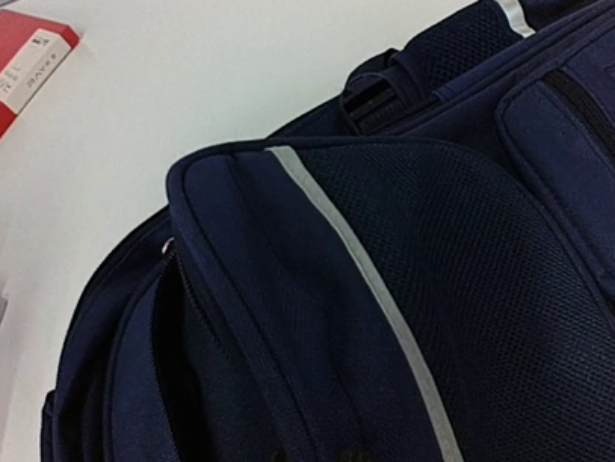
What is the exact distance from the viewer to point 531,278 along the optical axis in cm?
17.0

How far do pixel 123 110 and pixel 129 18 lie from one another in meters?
0.12

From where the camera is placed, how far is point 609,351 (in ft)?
0.50

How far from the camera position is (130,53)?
404 mm

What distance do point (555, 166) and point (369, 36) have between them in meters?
0.18

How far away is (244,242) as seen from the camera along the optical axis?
0.14 metres

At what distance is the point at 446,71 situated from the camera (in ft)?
0.81

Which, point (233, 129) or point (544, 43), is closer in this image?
point (544, 43)

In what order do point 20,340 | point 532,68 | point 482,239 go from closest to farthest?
point 482,239, point 532,68, point 20,340

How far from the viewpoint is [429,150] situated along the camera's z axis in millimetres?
200

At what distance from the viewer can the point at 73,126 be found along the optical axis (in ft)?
1.27

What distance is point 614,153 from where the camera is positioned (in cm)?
18.2

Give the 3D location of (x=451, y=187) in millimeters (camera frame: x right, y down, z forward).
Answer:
(54, -16, 191)

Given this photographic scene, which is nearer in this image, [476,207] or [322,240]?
[322,240]

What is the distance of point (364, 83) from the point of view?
26.1cm

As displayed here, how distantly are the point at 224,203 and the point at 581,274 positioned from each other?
124 mm

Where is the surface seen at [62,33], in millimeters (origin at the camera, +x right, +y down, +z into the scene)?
(-231, -181, 428)

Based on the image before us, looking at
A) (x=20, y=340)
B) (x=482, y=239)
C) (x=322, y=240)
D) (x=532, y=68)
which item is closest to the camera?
(x=322, y=240)

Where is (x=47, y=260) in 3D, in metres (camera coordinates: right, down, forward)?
(-0.182, 0.022, 0.335)

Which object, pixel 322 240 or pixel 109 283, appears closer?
pixel 322 240

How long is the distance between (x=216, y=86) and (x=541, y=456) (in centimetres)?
30.2

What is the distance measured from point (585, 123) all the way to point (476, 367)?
0.11m

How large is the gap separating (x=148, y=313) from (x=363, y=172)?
0.10 meters
